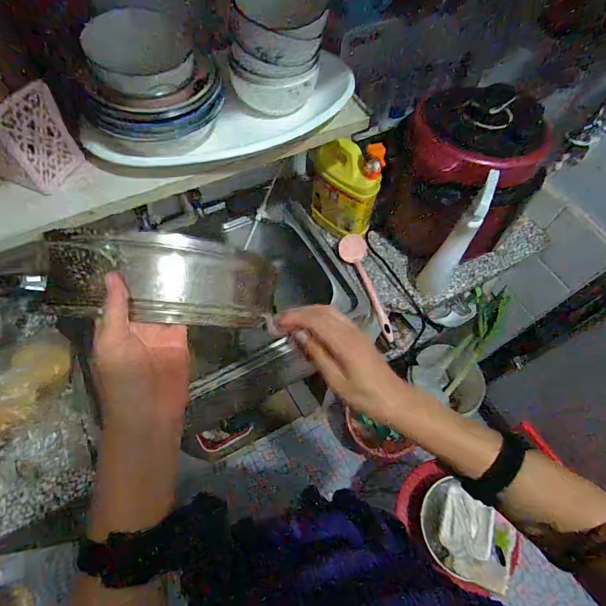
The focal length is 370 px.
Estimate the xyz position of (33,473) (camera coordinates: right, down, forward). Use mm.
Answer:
(-430, 273, 597)

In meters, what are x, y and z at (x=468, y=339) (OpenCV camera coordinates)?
(0.544, 0.119, 1.224)

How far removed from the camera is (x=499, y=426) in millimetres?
1280

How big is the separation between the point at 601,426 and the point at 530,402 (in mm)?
216

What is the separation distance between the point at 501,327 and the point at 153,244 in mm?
1066

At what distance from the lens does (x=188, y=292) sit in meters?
0.42

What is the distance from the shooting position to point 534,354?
1.09m

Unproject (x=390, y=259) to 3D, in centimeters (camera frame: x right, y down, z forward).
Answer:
(20.2, -9.9, 86.2)

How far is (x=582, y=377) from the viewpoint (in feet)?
3.17

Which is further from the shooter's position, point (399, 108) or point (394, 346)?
point (394, 346)

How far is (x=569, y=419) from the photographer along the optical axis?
1024mm

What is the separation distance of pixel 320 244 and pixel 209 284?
0.48 m

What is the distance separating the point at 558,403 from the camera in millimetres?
1054

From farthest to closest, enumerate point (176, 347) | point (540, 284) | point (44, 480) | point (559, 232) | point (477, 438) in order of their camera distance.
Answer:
1. point (540, 284)
2. point (559, 232)
3. point (44, 480)
4. point (477, 438)
5. point (176, 347)

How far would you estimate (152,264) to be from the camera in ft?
1.32

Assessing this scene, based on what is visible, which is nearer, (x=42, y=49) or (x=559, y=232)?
(x=42, y=49)

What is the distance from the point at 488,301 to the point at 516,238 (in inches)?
11.71

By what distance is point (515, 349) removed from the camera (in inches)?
44.63

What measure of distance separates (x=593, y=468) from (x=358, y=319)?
788 mm

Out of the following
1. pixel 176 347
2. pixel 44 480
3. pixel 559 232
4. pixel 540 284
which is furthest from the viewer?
pixel 540 284

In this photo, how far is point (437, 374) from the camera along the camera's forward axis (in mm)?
1341

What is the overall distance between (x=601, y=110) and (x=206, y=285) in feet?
2.50

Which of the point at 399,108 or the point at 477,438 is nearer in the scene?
the point at 477,438
